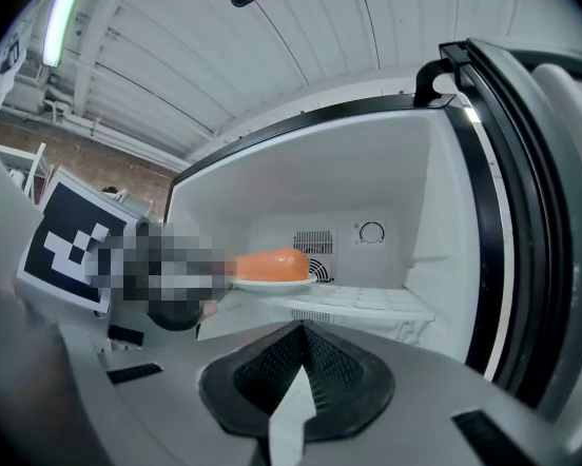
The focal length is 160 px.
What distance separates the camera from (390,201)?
0.751 feet

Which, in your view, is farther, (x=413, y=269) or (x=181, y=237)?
(x=181, y=237)

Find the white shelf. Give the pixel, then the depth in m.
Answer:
(364, 302), 0.139 m

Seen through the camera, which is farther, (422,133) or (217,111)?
(217,111)

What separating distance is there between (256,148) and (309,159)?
0.185 ft

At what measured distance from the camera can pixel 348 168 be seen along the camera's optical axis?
0.17m

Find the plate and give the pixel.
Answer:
(274, 284)

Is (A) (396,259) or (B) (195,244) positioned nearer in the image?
(A) (396,259)

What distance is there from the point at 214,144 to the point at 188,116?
0.54 metres

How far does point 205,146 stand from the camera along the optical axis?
2.05m

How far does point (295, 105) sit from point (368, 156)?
1.77 m

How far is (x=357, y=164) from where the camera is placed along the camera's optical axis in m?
0.16

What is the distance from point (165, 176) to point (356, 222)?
310.3 cm

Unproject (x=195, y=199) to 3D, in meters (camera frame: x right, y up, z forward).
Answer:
(-0.173, 0.061, 0.267)

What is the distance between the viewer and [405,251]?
0.650 ft

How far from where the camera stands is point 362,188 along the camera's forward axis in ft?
0.66

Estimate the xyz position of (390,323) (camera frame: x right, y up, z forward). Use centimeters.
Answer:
(16.6, -15.0, 21.4)

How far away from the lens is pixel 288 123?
139 millimetres

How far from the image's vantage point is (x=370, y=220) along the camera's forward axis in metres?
0.27
